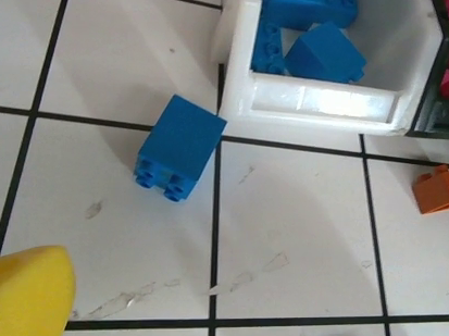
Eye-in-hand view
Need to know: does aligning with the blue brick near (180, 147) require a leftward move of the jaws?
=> yes
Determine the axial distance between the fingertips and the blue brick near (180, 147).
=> Something like 0.112 metres.
